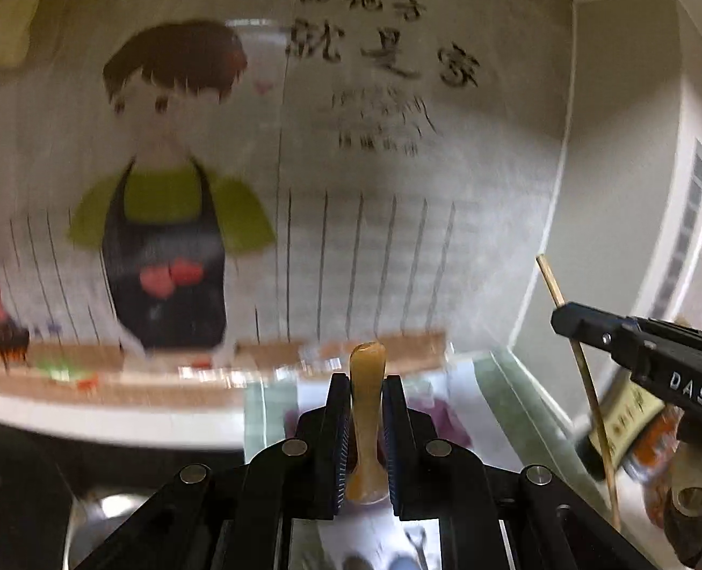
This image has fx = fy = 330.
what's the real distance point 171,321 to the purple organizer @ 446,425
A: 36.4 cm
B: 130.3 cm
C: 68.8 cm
A

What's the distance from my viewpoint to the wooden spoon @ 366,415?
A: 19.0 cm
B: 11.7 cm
B

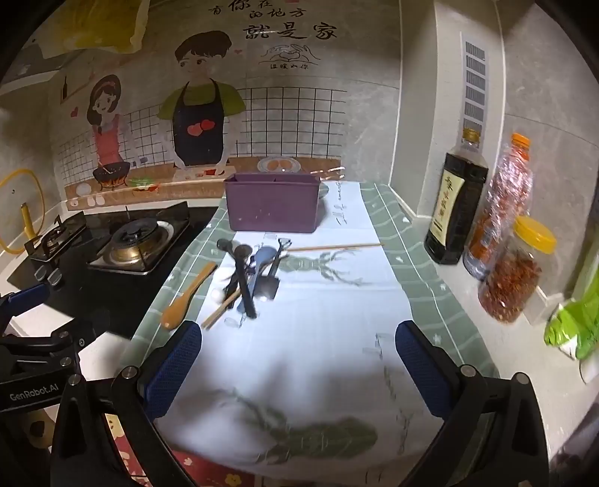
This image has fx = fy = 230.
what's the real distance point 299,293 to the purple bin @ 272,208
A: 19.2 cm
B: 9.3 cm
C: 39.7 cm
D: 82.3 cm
A

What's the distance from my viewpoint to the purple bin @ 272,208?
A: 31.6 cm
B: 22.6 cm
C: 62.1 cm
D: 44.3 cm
D

